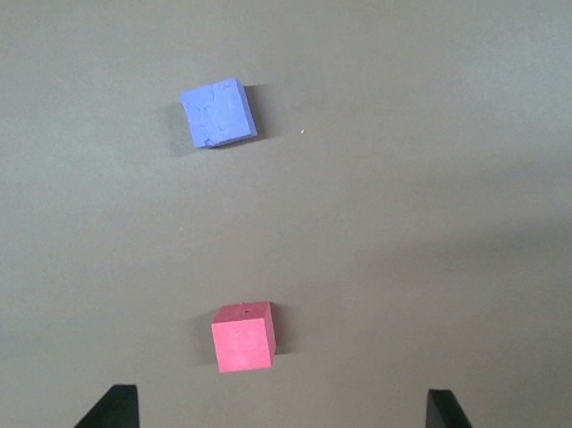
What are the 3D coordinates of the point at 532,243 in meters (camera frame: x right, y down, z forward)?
(0.296, 0.035, 0.567)

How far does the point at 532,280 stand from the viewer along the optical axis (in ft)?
1.878

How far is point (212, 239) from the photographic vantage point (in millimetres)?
591

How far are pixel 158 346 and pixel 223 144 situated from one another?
268 mm

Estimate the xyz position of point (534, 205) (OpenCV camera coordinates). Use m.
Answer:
(0.295, -0.010, 0.562)

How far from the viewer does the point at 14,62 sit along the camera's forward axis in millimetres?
579

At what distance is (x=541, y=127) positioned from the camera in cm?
55.1

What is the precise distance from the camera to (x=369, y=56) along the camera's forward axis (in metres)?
0.553

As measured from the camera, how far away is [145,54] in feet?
1.866

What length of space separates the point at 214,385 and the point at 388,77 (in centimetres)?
43.0

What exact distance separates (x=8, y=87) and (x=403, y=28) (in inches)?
18.01

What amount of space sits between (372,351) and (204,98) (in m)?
0.357

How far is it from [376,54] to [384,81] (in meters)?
0.031

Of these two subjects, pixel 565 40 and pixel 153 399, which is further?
pixel 153 399

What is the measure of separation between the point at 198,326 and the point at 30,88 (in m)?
0.339

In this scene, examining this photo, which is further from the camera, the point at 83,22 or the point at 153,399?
the point at 153,399

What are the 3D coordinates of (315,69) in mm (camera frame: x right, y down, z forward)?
(34, -163, 559)

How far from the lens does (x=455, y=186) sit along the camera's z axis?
0.565m

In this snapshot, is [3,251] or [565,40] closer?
[565,40]

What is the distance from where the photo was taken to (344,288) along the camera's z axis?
0.588 meters

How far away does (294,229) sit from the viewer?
0.583m
